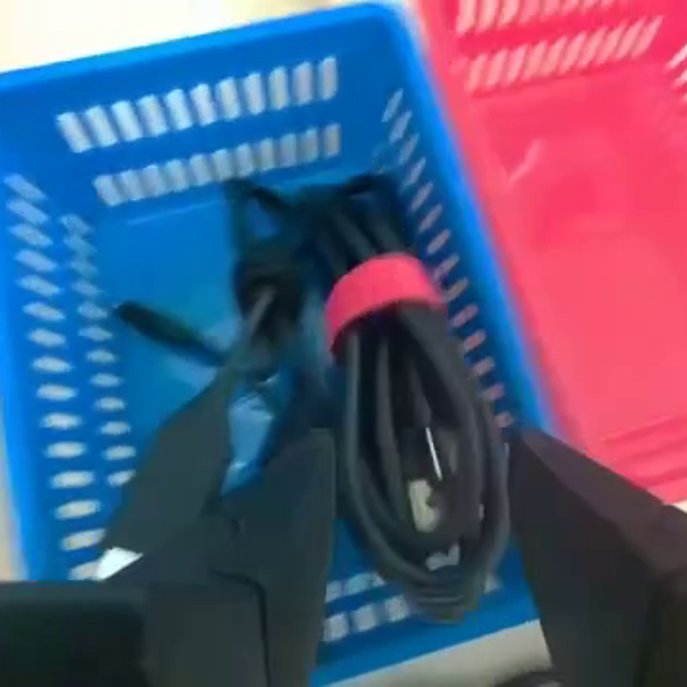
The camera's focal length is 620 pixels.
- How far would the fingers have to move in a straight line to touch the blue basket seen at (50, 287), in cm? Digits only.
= 10.9
